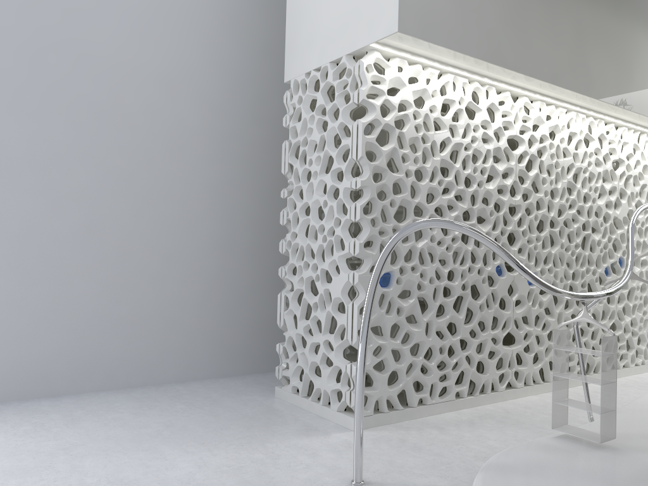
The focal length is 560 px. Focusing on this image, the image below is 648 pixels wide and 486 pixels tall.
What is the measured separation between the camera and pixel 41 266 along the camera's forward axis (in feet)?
17.2

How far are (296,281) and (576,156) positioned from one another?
3597 mm

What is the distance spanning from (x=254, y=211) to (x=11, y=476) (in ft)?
12.3

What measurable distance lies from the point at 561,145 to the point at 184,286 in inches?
173

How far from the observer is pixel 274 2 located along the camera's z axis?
6702 millimetres

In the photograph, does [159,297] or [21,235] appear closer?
[21,235]

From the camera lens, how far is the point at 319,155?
5044mm

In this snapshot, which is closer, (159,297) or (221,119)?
(159,297)

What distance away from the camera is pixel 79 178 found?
17.8 feet

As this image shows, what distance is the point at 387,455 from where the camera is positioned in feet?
13.1

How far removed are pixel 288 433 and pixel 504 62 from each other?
366cm

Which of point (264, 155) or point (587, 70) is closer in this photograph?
point (587, 70)

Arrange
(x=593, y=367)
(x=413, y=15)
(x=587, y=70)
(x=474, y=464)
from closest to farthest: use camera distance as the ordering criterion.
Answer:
(x=474, y=464) < (x=413, y=15) < (x=587, y=70) < (x=593, y=367)

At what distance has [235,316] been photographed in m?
6.39

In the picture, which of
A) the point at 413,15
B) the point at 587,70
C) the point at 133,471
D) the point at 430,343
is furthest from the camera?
the point at 587,70

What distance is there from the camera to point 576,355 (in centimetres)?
634

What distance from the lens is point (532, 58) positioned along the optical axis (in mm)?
5214

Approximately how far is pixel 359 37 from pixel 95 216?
3.05 m

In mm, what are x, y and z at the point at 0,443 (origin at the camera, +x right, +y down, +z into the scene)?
(-2302, 1429, 3991)

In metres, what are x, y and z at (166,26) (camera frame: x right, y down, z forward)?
(-1.66, -2.29, 5.94)

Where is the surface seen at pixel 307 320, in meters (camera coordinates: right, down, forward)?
(-0.15, 0.71, 5.18)

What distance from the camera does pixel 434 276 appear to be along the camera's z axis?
503cm

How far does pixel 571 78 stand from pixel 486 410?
3.35 meters
